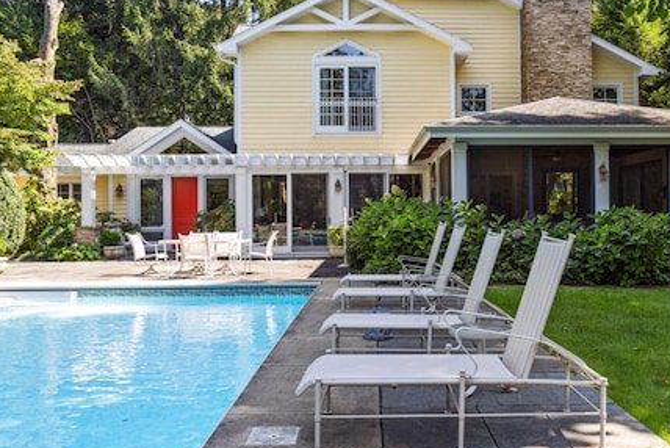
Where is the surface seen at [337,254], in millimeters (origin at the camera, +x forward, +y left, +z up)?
(16294, -73, -733)

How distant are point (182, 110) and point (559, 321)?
26694 millimetres

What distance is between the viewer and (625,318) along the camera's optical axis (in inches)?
288

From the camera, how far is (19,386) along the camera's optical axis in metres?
6.64

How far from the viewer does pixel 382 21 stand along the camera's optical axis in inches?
658

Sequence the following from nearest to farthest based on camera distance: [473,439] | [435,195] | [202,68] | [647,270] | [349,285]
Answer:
[473,439] < [349,285] < [647,270] < [435,195] < [202,68]

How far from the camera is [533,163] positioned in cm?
1197

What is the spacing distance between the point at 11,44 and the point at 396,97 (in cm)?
919

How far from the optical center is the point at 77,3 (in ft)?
105

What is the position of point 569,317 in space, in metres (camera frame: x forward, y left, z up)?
(7.48, -2.66, -1.06)

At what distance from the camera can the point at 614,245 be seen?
9925mm

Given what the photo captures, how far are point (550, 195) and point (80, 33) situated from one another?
25.5m

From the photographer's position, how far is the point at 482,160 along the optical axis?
12091 millimetres

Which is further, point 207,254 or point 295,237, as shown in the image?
point 295,237

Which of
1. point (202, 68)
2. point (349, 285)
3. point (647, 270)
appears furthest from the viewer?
point (202, 68)

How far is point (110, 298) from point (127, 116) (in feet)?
69.2

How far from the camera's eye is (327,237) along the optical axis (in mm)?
16565

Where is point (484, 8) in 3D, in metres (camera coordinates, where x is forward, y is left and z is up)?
(17.66, -4.03, 5.81)

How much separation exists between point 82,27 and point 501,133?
83.1 ft

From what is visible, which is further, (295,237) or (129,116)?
(129,116)

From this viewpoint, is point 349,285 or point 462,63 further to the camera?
point 462,63

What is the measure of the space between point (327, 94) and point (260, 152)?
2.26 m

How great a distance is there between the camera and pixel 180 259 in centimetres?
1344
